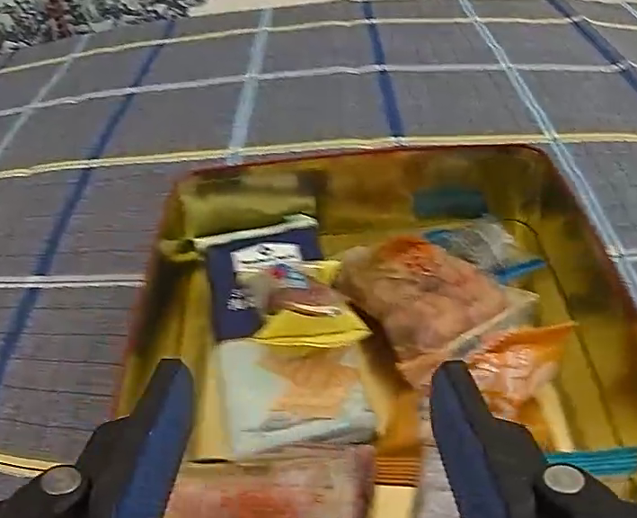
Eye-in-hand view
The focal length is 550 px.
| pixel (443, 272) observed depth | 21 centimetres |
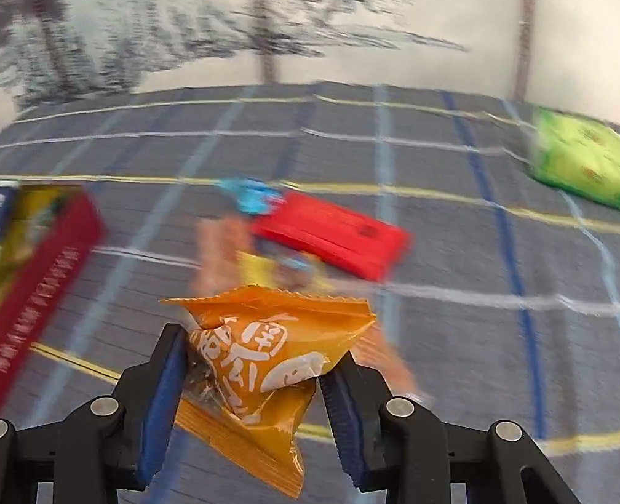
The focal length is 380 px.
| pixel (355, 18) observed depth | 58 centimetres |
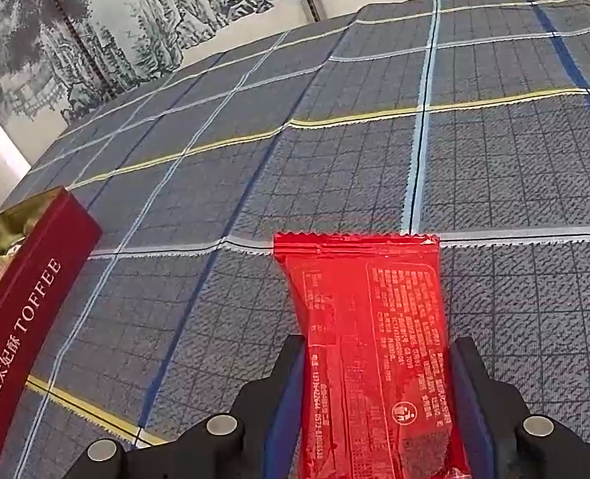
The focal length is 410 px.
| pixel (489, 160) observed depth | 18 centimetres |
